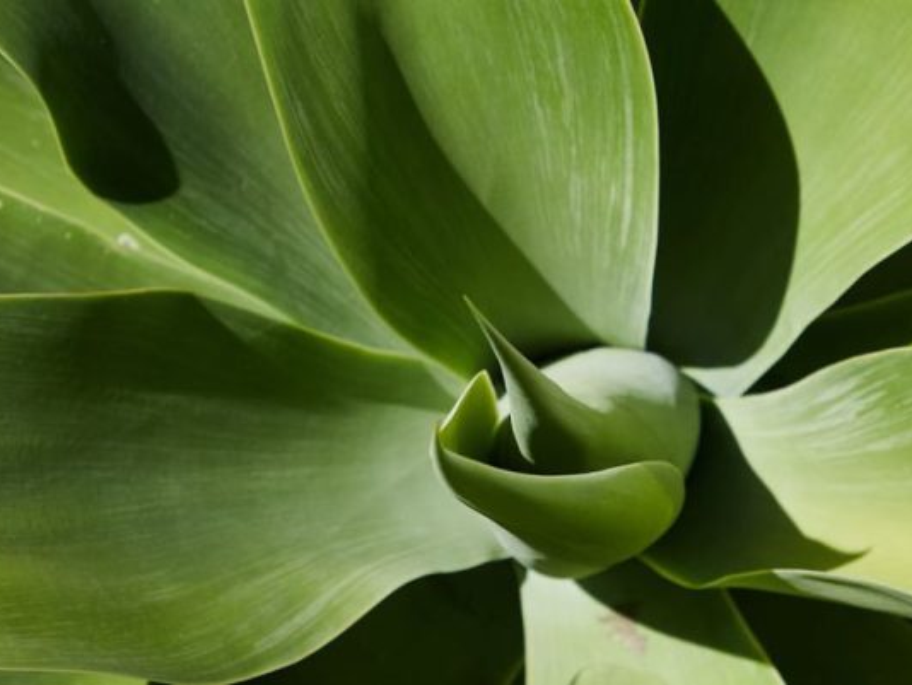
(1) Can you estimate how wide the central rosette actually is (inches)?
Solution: 3.2
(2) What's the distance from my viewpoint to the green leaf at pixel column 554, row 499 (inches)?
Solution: 25.6
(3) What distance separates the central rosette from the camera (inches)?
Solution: 27.2
